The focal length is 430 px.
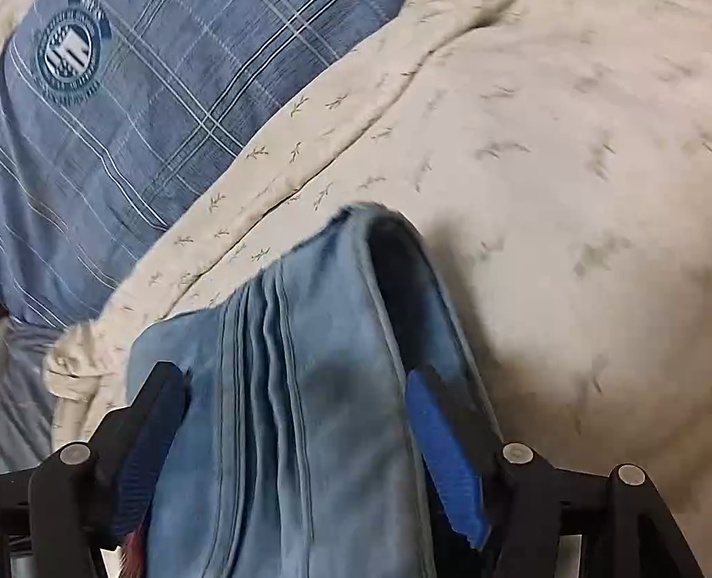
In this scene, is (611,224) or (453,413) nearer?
(453,413)

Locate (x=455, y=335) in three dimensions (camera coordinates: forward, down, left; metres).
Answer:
(0.156, 0.017, -0.037)

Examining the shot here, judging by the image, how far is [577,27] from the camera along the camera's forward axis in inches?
7.97

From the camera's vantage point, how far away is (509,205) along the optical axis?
188 millimetres

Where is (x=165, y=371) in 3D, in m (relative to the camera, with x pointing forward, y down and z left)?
(0.108, 0.023, 0.051)

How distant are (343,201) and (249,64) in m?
0.241

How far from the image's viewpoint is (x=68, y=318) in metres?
0.604

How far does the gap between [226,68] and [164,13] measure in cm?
11.0

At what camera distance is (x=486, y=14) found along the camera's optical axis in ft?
0.874

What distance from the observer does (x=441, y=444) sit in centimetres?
9.7

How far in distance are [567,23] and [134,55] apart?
0.465m

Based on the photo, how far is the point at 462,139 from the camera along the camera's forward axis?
0.227 meters

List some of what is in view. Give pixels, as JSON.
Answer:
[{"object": "jeans", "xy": [309, 392]}]

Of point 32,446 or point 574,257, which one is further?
point 32,446

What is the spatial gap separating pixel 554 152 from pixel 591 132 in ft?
0.071

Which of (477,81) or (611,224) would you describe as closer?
(611,224)

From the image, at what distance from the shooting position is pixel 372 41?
0.353 metres

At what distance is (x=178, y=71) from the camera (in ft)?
1.377
